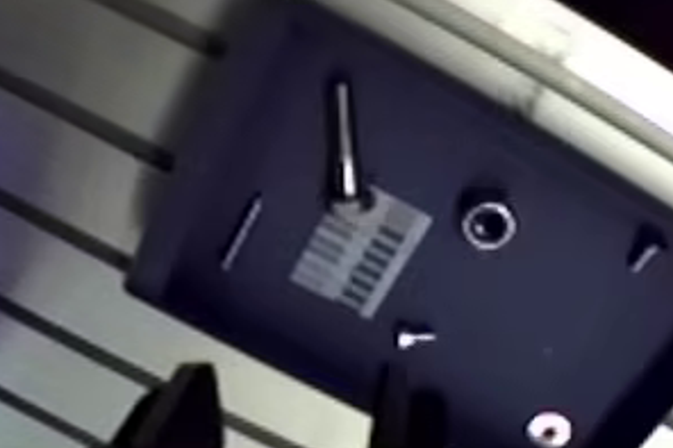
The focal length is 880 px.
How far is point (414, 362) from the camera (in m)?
0.356
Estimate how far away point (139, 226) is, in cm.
33.7
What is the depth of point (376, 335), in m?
0.350
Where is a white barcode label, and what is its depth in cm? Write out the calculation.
Pixel: (362, 244)
Edge pixels: (320, 224), (400, 271)
Size in pixels = √((400 - 320)² + (271 - 224)²) = 93 px
Real size ≈ 3.6 cm
Distance from the camera = focal length × real size / size in pixels = 880 × 3.6 / 93 = 34.1 cm
